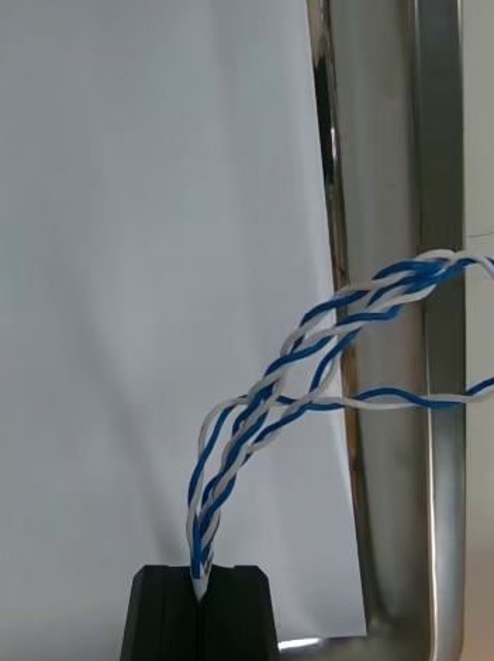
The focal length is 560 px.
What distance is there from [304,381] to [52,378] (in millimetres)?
75

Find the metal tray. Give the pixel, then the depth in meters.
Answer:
[437,143], 0.127 meters

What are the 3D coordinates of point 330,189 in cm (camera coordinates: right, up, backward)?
(2.3, 3.9, -15.5)

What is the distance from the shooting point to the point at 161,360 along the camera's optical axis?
160 millimetres

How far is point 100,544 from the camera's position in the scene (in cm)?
17.4

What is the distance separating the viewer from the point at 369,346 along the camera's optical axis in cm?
16.3

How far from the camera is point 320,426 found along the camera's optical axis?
0.18m

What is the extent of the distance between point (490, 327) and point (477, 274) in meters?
0.02

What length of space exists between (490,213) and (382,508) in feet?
0.32

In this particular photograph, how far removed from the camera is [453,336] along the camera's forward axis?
5.62 inches

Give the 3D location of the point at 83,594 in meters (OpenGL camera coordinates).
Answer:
(-0.053, -0.085, -0.178)

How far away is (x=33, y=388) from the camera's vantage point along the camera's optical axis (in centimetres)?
15.3

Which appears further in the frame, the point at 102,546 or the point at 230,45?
the point at 102,546

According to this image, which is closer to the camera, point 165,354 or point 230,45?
point 230,45

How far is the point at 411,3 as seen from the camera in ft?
0.38

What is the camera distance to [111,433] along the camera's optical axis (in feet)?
0.54

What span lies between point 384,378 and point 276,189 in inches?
2.39

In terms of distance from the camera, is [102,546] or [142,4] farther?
[102,546]
